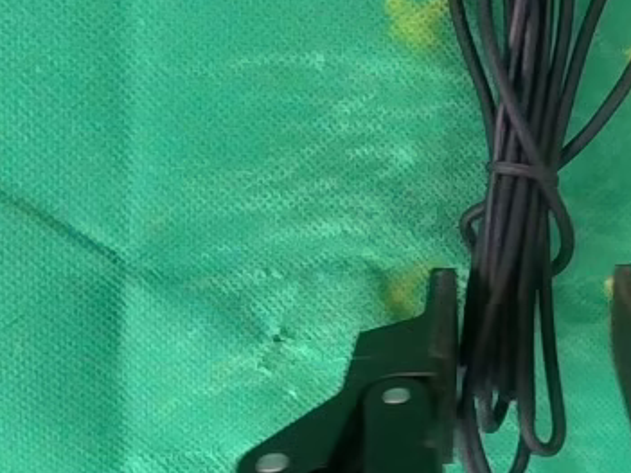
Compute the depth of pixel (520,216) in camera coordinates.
approximately 14.5 centimeters
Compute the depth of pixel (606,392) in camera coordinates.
approximately 16.6 centimeters
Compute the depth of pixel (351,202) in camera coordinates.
approximately 15.4 centimeters
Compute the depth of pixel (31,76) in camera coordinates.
approximately 15.0 centimeters
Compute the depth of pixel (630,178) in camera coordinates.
approximately 16.1 centimeters
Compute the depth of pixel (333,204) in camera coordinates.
approximately 15.4 centimeters
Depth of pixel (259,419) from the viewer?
approximately 16.2 centimeters
